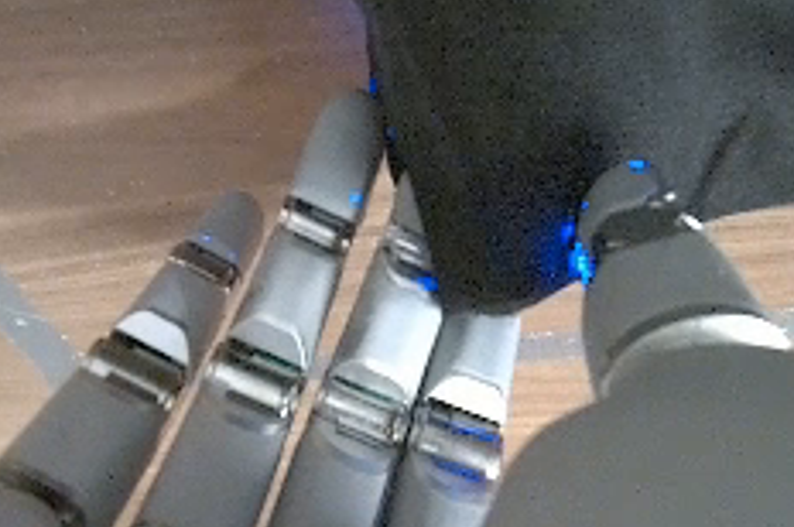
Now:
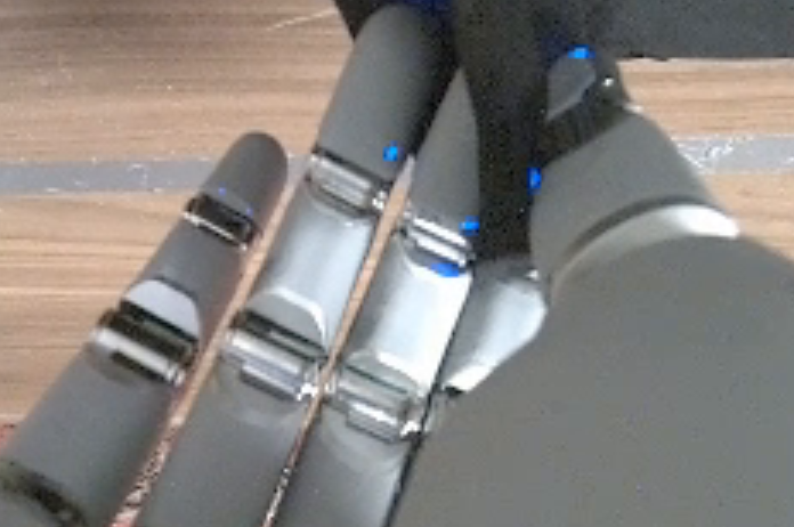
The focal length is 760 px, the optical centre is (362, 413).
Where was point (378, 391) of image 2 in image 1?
moved
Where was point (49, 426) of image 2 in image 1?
on the gripper
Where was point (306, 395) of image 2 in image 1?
moved
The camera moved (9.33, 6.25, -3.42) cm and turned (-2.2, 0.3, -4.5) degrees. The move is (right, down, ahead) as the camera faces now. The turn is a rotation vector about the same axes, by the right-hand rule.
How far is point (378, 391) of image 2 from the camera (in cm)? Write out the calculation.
Match in image 1: it moved, so can't triangulate
Depth by eye ≈ 11.3 cm
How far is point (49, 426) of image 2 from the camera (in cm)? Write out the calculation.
Match in image 1: it moves with the camera, so can't triangulate
Depth by eye ≈ 9.7 cm
